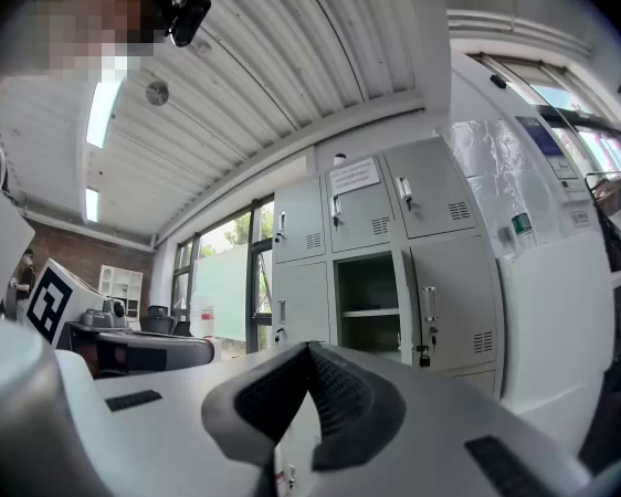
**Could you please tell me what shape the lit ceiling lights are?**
Long, narrow rectangles

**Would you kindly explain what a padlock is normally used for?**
It is normally used to keep something locked so that others cannot open it.

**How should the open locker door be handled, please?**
Swing it gently on its hinges

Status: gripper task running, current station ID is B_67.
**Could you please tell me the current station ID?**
The current station ID is B_67.

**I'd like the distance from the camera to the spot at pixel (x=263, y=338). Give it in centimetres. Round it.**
166

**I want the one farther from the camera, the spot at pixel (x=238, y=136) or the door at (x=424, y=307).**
spot at pixel (x=238, y=136)

